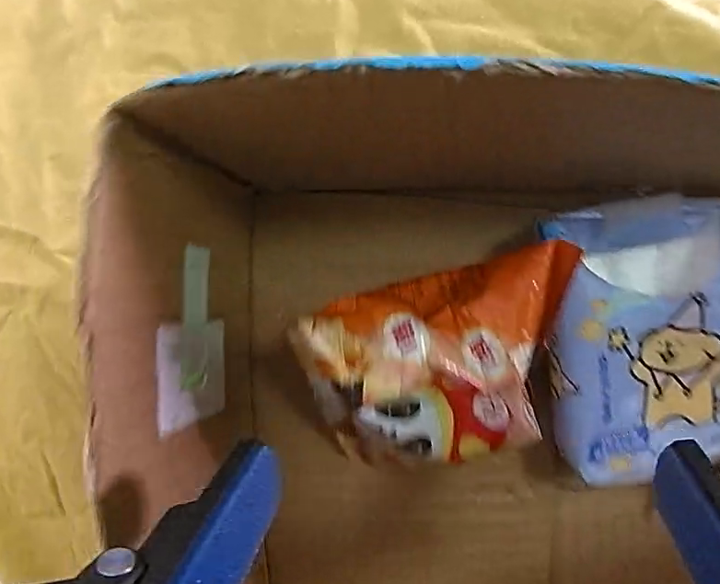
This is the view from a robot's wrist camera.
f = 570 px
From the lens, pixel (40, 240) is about 0.235 meters away.
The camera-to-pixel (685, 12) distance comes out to 0.189 meters.
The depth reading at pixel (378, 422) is 0.164 meters.
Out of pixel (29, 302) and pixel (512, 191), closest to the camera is pixel (512, 191).
